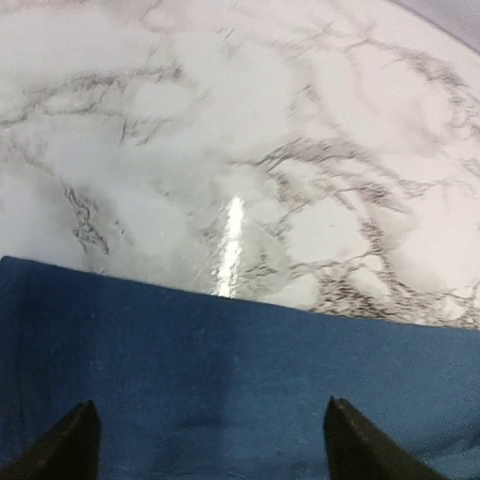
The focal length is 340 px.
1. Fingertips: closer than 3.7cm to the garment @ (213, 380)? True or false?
false
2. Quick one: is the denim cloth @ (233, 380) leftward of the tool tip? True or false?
false
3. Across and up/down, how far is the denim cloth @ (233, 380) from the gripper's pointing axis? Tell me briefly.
Move 1.2cm to the right and 4.8cm down.
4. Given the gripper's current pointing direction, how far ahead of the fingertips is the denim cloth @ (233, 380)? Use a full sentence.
Projected onto the approach axis, the distance from the fingertips to the denim cloth @ (233, 380) comes to 6.2cm.
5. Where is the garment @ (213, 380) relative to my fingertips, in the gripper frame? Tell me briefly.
You'd move 0.1cm to the right, 4.6cm down and 6.1cm forward.
